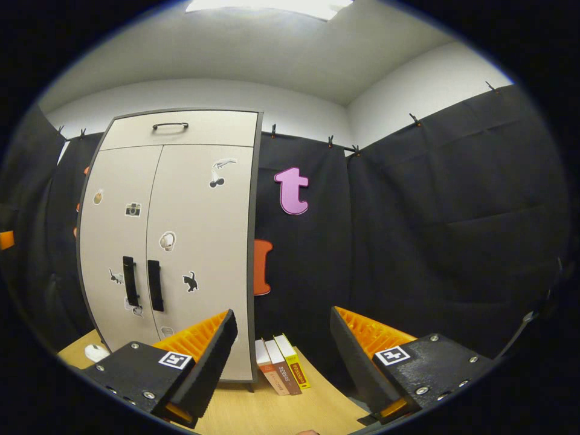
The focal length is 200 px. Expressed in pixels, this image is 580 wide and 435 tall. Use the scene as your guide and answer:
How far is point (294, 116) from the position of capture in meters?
1.655

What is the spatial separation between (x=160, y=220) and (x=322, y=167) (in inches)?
38.43

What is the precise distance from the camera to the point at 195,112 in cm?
48.5

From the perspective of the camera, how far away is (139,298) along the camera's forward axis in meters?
0.359

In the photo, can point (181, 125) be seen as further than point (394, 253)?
No

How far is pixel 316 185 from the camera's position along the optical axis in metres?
1.103

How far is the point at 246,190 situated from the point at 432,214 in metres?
0.704

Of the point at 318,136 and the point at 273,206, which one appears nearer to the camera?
the point at 273,206

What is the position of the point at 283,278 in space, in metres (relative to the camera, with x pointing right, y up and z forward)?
(-0.033, -0.354, 0.947)

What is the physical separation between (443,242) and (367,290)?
464 mm

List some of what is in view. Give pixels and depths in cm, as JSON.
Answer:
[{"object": "cabinet", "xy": [176, 241], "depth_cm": 42.0}]

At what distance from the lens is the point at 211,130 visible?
0.493 m

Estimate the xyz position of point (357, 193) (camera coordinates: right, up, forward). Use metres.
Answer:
(0.377, 0.156, 1.025)

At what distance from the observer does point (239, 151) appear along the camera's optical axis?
0.508 meters

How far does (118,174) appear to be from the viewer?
1.253 ft

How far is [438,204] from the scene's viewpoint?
0.602m

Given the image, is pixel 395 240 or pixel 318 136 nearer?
pixel 395 240

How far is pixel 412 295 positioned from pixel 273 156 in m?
1.035
